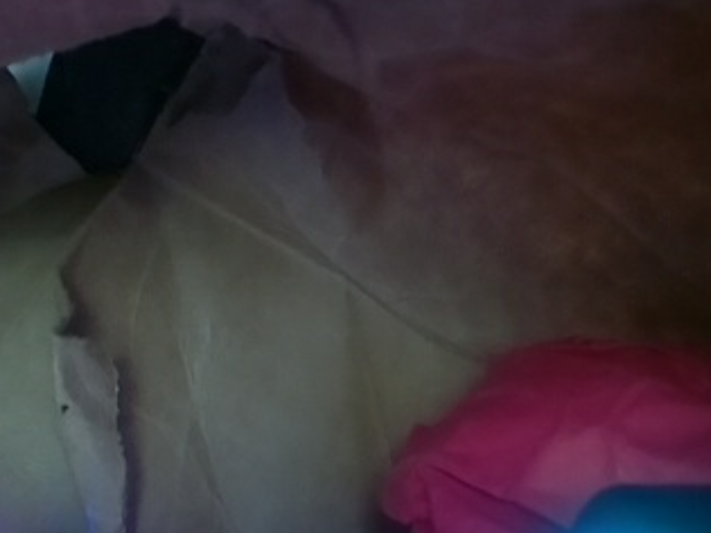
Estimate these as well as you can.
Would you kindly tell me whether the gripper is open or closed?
Can't tell from this view
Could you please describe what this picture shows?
It is a dim, blurry close-up of a creased, torn, paper-like sheet in beige and brown tones, with a crumpled pinkish-red item in the lower right and a dark shape with a blue glow at the bottom corner.
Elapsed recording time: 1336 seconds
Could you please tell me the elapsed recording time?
The elapsed recording time is 1336 seconds.
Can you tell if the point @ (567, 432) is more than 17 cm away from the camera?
no
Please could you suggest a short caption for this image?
Dim close-up of creased, torn material
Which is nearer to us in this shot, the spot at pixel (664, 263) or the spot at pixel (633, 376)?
the spot at pixel (633, 376)
